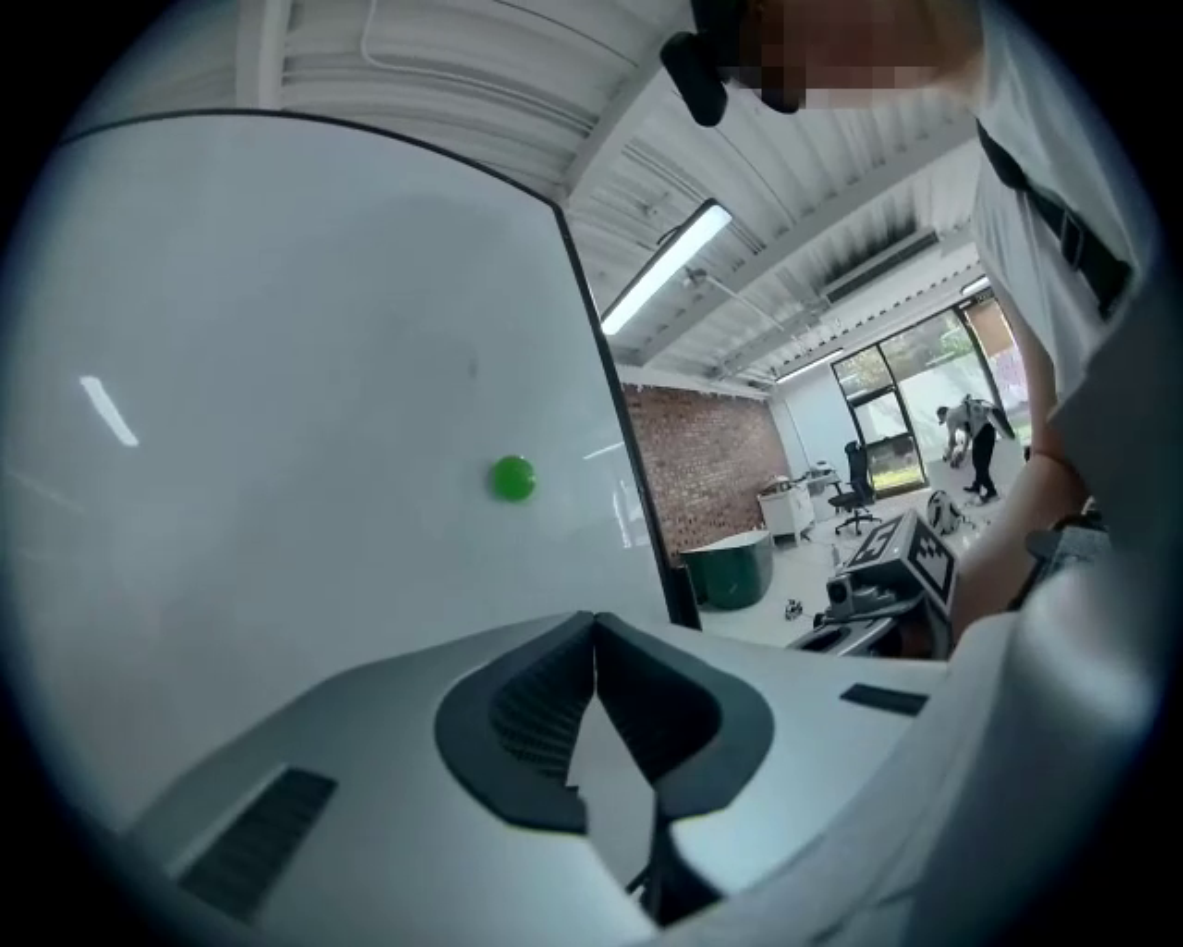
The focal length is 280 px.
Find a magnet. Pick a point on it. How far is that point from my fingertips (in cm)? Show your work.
Where the fingertips would meet: at (612, 595), depth ≈ 11.0 cm
Magnet: at (512, 479), depth ≈ 20.7 cm
Ahead = object depth − fingertip depth = 20.7 − 11.0 = 9.7 cm
Right of the fingertips ≈ -6.9 cm
Down from the fingertips ≈ -4.4 cm
Total distance = √(ahead² + right² + down²) = √(9.7² + (-6.9)² + (-4.4)²) = 12.7 cm
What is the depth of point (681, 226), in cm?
140.8
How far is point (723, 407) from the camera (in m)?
3.986
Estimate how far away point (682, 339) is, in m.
3.267
